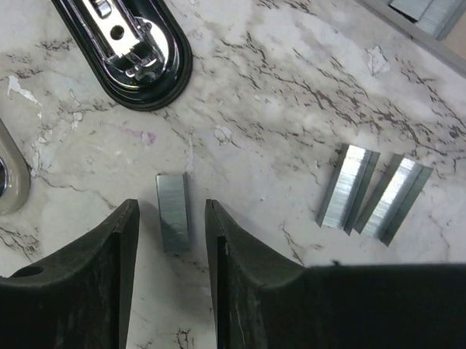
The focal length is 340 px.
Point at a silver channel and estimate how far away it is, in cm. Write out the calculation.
Location: (358, 159)
Edge pixels: (333, 227), (361, 148)
Apparent span = √((361 - 333)² + (227 - 148)²) = 84 px
Real span ≈ 3.6 cm
Distance from the camera = focal length · real span / apparent span = 340 · 3.6 / 84 = 14.6 cm
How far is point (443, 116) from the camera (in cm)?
13.4
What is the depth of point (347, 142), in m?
0.141
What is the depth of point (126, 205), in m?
0.136
